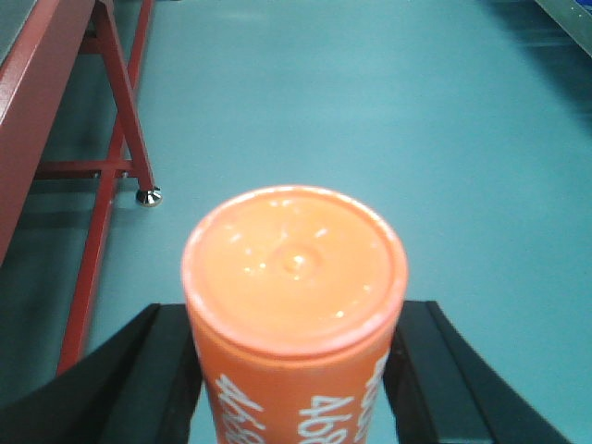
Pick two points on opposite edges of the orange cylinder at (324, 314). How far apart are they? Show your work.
True size ~ 4.8 cm
Edges: (189, 314), (398, 314)
Apparent size = 398 - 189 = 209 px
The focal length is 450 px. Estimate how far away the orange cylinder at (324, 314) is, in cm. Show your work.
Depth = focal length * true size / apparent size = 450 * 4.8 / 209 = 10.3 cm
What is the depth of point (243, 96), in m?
1.82
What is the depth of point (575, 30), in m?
1.74
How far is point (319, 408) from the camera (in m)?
0.11
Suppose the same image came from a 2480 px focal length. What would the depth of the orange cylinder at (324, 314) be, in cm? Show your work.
Depth = focal length * true size / apparent size = 2480 * 4.8 / 209 = 57.0 cm
